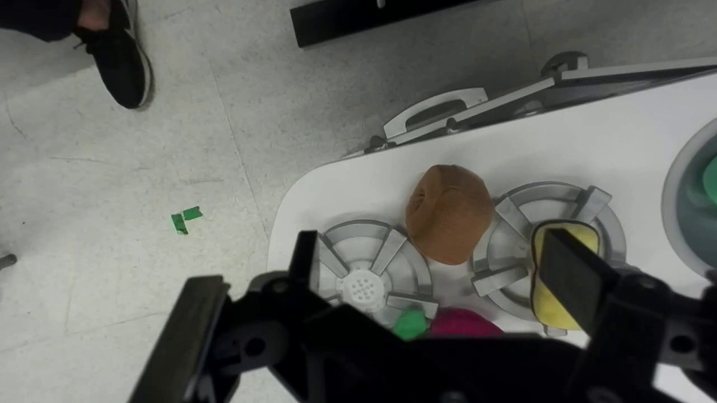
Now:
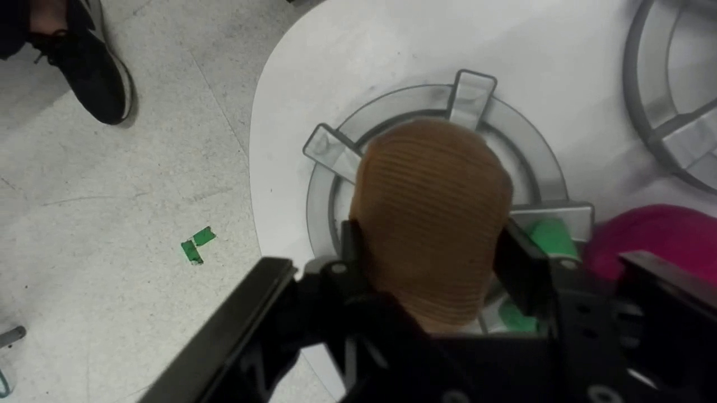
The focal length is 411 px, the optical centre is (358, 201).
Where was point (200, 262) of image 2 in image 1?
[185, 233]
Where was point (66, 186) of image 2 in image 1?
[76, 147]
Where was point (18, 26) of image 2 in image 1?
[69, 17]
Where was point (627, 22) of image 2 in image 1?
hidden
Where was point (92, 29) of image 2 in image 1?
[127, 28]
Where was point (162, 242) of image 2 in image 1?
[155, 210]
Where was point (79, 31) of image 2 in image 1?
[117, 30]
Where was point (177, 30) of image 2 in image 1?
[201, 42]
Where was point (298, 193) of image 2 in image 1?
hidden
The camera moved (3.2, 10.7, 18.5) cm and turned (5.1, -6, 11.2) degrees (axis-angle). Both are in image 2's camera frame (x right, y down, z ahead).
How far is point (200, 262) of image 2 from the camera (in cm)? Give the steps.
Match in image 1: (185, 233)
Lens distortion: small
Without the rotation = (185, 233) rotated by (-5.1, 6, -11.2) degrees = (244, 296)
Disparity in x = 244 - 200 = 44 px
Pixels from centre = 244 - 358 = -114 px
Depth = (focal length * move right - pixels from centre * move ahead) / disparity = (411 * 3.2 - (-114) * 18.5) / 44 = (1315.2 - (-2109)) / 44 = 3424.2 / 44 = 77.8 cm
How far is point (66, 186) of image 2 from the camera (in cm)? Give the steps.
Match in image 1: (76, 147)
Lens distortion: small
Without the rotation = (76, 147) rotated by (-5.1, 6, -11.2) degrees = (134, 234)
Disparity in x = 134 - 66 = 68 px
Pixels from centre = 134 - 358 = -224 px
Depth = (focal length * move right - pixels from centre * move ahead) / disparity = (411 * 3.2 - (-224) * 18.5) / 68 = (1315.2 - (-4144)) / 68 = 5459.2 / 68 = 80.3 cm
